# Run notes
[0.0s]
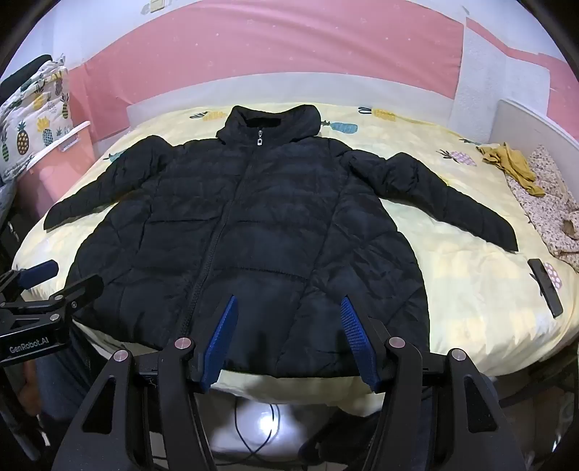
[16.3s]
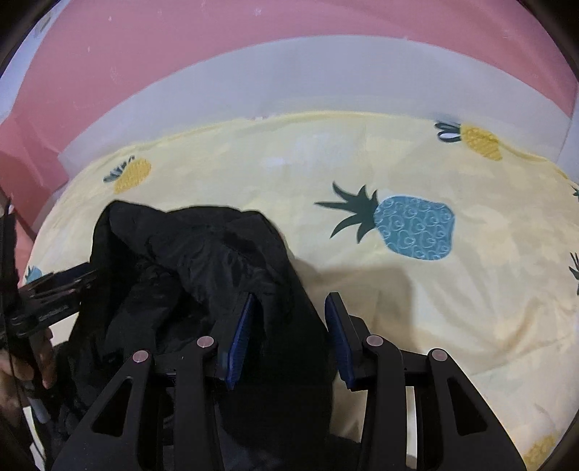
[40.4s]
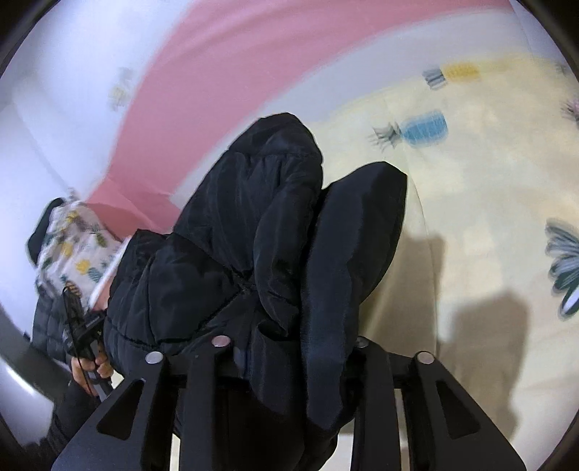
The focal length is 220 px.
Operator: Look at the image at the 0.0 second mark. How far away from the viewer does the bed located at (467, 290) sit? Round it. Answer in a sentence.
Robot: The range from the camera to the bed located at (467, 290) is 24 cm.
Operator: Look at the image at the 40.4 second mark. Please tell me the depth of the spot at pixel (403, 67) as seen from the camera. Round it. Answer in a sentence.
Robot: The spot at pixel (403, 67) lies at roughly 42 cm from the camera.
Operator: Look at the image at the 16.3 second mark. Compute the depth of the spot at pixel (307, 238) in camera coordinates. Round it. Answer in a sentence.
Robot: From the look of it, the spot at pixel (307, 238) is 23 cm from the camera.
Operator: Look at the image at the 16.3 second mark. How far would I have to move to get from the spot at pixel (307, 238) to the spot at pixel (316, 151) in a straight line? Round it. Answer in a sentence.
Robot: A straight line from the spot at pixel (307, 238) to the spot at pixel (316, 151) would be 15 cm long.
